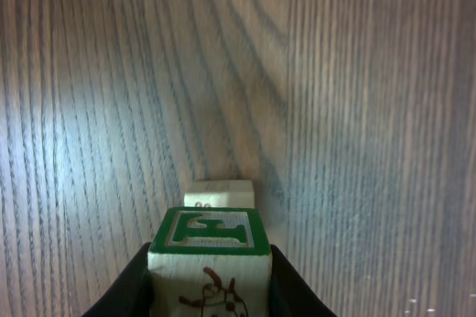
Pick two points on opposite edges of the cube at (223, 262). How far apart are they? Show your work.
True size ≈ 3.1 cm
Opposite edges: (147, 262), (271, 262)
Size in pixels = 271 − 147 = 124 px
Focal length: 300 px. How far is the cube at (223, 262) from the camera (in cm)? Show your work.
Distance from the camera = focal length × true size / size in pixels = 300 × 3.1 / 124 = 7.5 cm
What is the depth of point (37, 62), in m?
0.155
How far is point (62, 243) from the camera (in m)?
0.164
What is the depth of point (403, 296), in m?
0.157
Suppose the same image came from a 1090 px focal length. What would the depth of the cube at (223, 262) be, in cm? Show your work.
Distance from the camera = focal length × true size / size in pixels = 1090 × 3.1 / 124 = 27.2 cm
